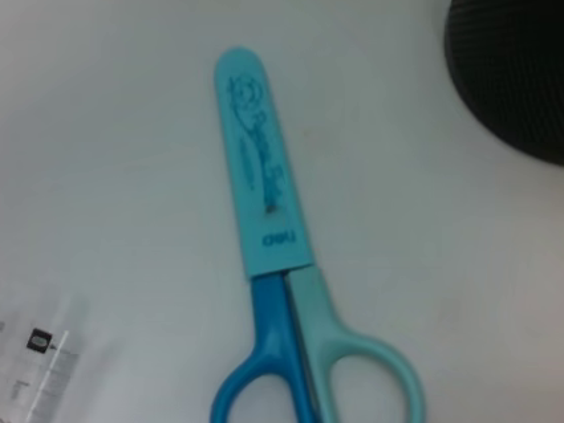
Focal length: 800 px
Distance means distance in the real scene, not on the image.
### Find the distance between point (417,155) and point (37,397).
approximately 0.119 m

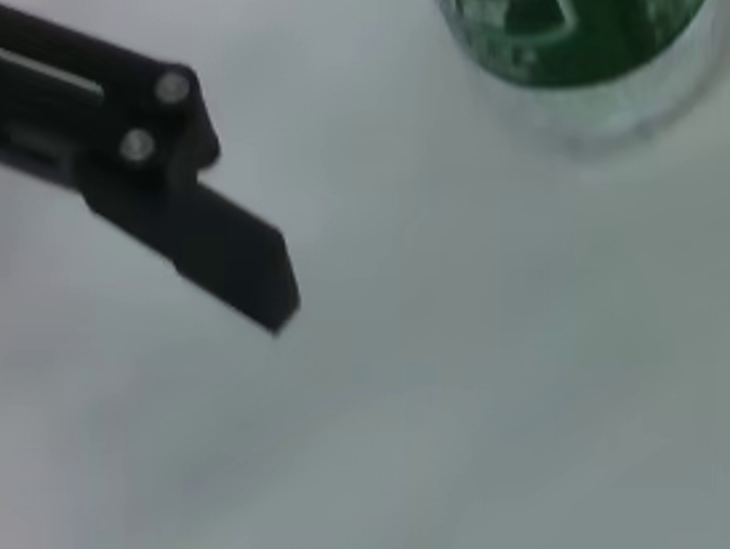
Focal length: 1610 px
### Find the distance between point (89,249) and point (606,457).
approximately 0.136 m

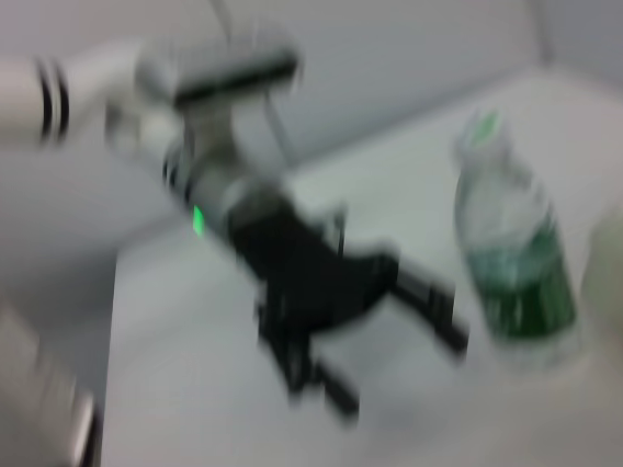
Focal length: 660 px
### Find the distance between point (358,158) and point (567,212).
approximately 0.288 m

